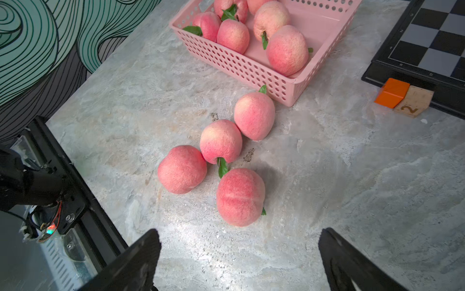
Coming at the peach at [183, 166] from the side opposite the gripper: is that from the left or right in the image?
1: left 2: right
1
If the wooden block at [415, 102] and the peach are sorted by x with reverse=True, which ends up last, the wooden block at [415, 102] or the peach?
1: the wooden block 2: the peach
2
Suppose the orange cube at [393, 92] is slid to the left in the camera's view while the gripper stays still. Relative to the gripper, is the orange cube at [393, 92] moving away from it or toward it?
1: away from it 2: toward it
2
